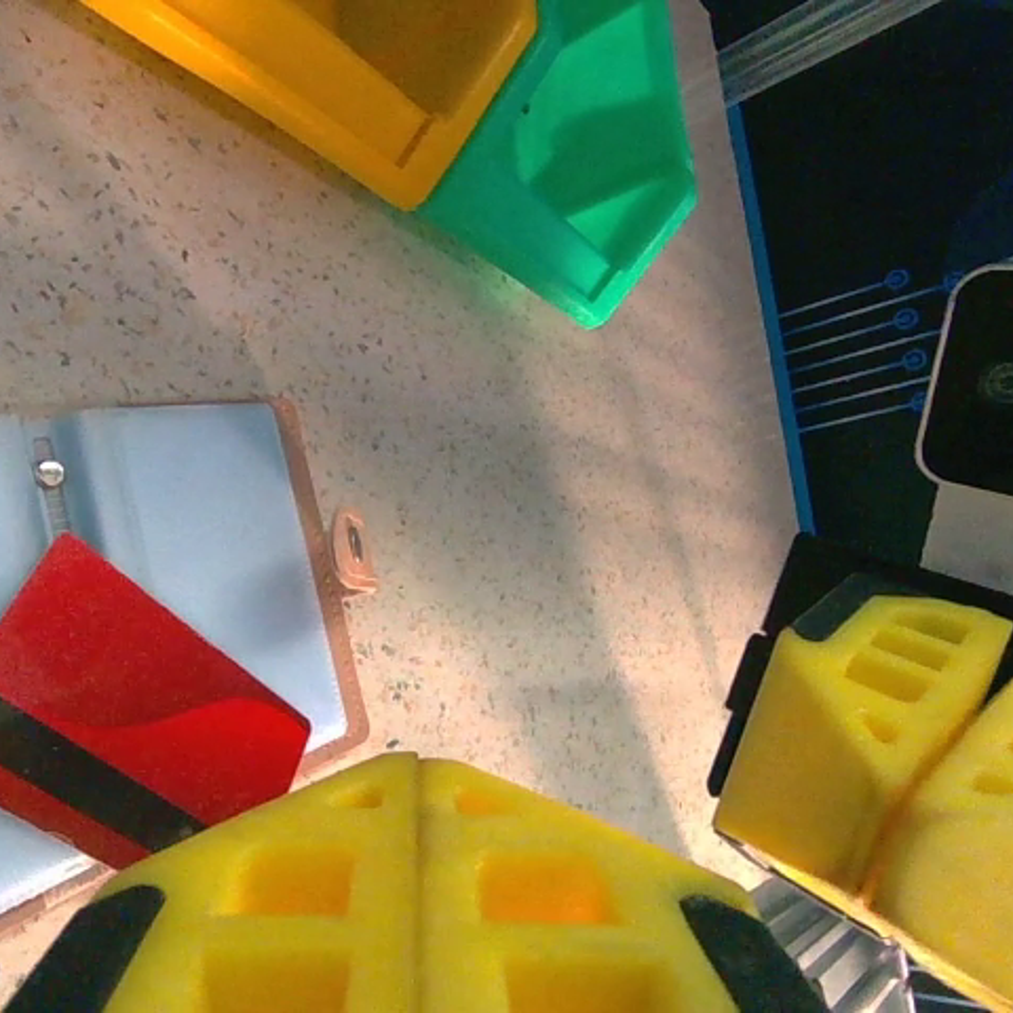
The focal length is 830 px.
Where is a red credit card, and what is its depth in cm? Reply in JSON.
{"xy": [96, 718], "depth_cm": 17.5}
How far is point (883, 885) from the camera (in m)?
0.09
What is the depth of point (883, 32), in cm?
72.5
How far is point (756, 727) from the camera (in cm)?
12.1
